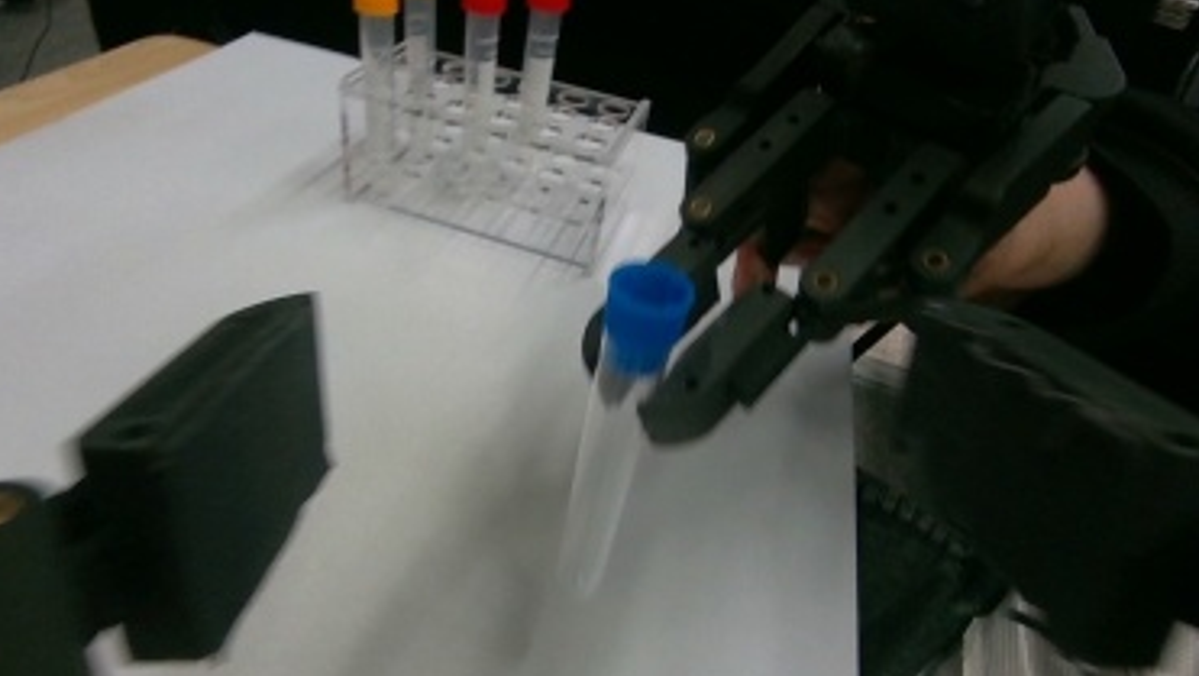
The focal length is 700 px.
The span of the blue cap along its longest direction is 2.2 centimeters.
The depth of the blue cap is 13.9 centimeters.
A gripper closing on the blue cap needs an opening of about 1.5 centimeters.
